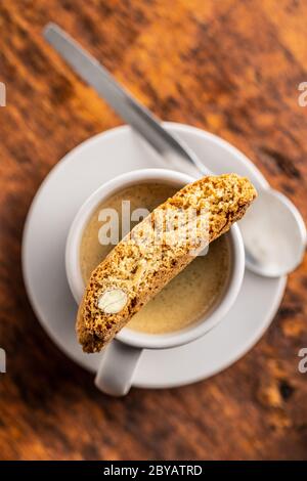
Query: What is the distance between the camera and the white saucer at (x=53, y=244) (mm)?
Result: About 423 millimeters.
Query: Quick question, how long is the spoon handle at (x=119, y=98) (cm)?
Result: About 9.4 centimeters.
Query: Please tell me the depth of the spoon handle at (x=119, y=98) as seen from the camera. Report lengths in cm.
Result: It's 43.4 centimeters away.
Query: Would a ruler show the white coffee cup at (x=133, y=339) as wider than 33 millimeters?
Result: yes
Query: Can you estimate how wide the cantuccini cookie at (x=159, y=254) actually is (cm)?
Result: I'd say 2.2 centimeters.
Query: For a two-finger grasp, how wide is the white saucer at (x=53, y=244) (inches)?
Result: Just about 4.4 inches.
